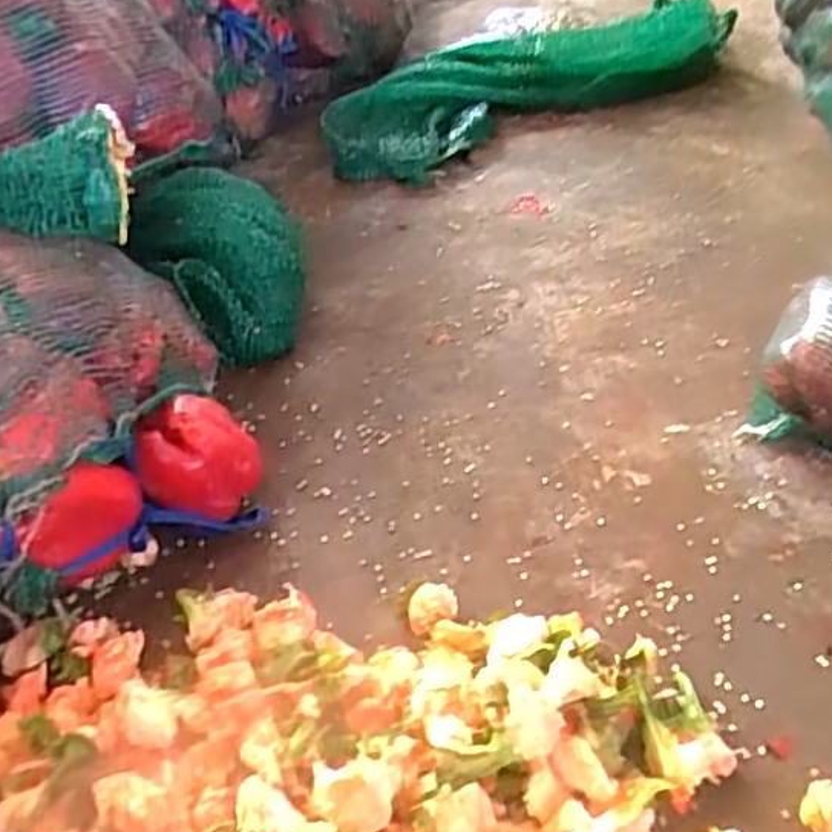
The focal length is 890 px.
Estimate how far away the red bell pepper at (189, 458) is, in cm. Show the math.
Endpoints: (131, 457), (262, 457)
Actual size ≈ 9.7 cm
Size in pixels = 262 - 131 = 131 px
Depth = focal length · actual size / size in pixels = 890 · 9.7 / 131 = 65.9 cm
